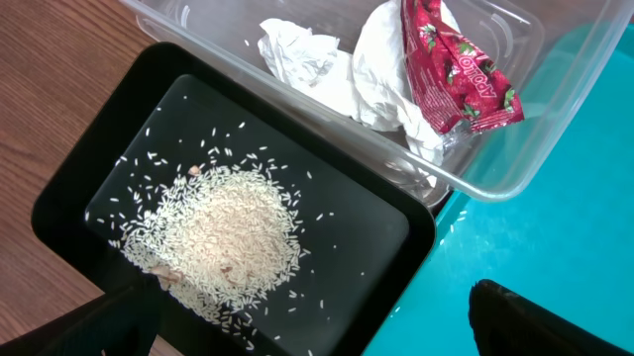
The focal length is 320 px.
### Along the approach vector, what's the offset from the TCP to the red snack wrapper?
~0.143 m

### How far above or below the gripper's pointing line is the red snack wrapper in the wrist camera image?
0.033 m up

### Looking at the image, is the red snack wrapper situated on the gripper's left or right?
Right

